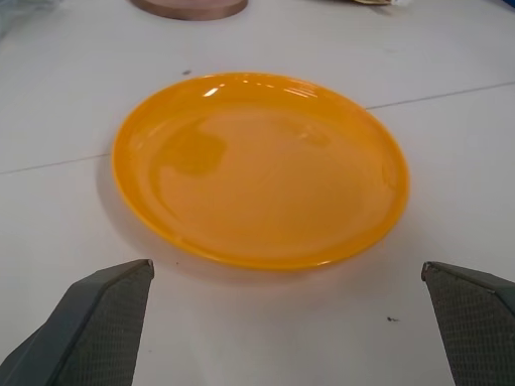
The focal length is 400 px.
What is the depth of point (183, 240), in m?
0.222
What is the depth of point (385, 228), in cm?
23.5
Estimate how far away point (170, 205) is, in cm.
25.5
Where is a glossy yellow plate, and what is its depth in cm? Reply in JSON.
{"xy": [254, 169], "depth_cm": 28.8}
